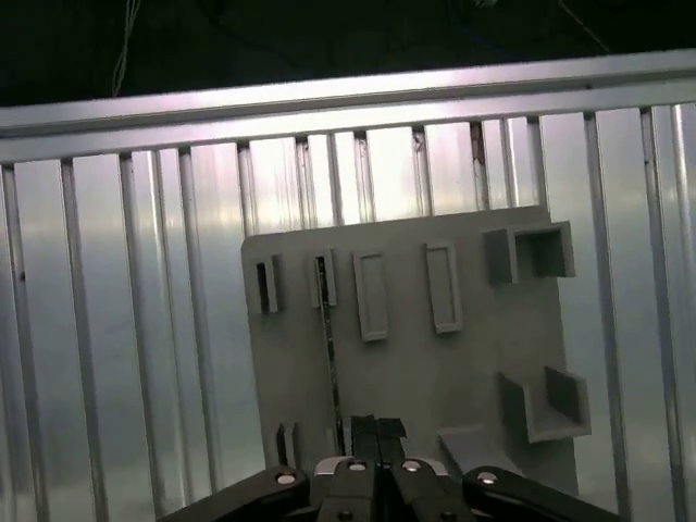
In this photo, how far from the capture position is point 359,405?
0.28 m

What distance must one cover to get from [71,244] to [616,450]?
1.314ft

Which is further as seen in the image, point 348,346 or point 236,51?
point 236,51

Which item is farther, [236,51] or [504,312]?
[236,51]

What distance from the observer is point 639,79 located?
0.29 meters

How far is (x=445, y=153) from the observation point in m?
0.29

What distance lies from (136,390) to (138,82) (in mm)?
1063

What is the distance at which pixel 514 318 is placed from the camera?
0.940 feet

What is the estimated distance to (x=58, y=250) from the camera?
11.35 inches

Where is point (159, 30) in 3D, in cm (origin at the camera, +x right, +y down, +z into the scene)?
(-48.5, -61.4, 110.8)

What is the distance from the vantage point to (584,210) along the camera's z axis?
29.4 centimetres

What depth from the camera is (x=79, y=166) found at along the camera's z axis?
0.947 feet

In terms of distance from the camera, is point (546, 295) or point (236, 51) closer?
point (546, 295)

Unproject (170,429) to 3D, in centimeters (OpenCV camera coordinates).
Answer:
(-11.9, 10.9, 29.0)

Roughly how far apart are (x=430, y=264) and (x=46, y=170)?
0.27 meters

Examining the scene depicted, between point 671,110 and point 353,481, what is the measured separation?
1.098ft

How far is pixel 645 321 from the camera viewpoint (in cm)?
29.5

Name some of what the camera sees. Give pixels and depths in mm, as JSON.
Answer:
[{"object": "slatted metal desk", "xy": [131, 325], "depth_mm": 289}]
